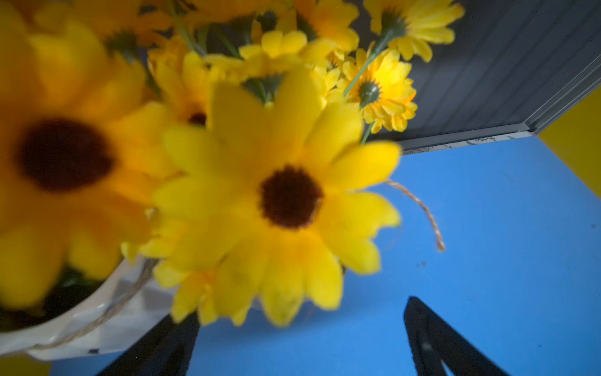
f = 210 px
1. Which side of the sunflower pot at (124,329) do I nudge, left or right, so it ends up closer to the middle of the image?
A. right
B. left
B.
2. Where would you grab the sunflower pot at (124,329), its right or left side, to pull it in toward the middle of the image?
A. left
B. right
B.
